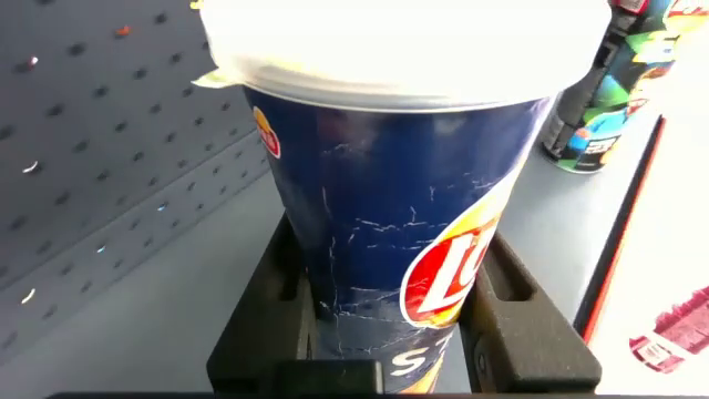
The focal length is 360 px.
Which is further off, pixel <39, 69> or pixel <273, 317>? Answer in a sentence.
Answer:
Ranking pixel <39, 69> and pixel <273, 317> by depth, the farther comes out as pixel <39, 69>.
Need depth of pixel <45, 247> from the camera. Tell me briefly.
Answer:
The z-distance from the camera to pixel <45, 247> is 22.7 centimetres.
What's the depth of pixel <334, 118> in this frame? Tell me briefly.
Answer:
Measured from the camera, pixel <334, 118> is 5.2 centimetres away.
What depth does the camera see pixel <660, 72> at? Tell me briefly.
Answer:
The picture puts pixel <660, 72> at a depth of 27.7 centimetres.
